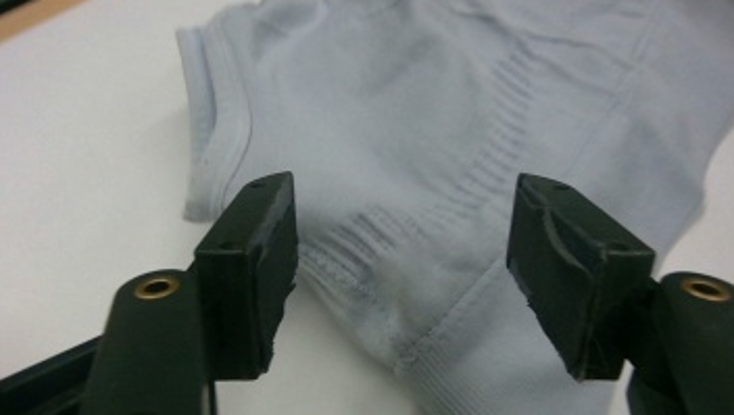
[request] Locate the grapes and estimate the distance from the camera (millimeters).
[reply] not in frame
